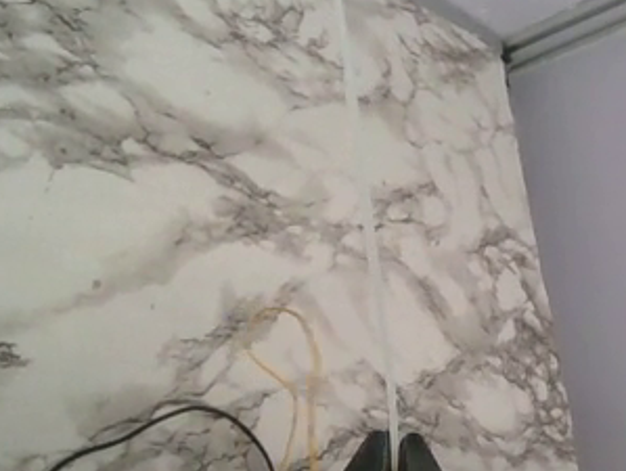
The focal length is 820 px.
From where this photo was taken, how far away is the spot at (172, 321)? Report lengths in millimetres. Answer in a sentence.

It's 449 mm away.

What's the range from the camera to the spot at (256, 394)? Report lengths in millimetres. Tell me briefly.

Roughly 479 mm.

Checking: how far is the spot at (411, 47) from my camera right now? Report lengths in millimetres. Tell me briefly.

Maybe 732 mm.

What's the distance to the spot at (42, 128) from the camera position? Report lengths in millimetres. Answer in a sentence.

The camera is 427 mm from the spot at (42, 128).

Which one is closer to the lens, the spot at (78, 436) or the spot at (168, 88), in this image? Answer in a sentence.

That's the spot at (78, 436).

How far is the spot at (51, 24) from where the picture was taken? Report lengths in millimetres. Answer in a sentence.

The spot at (51, 24) sits about 451 mm away.

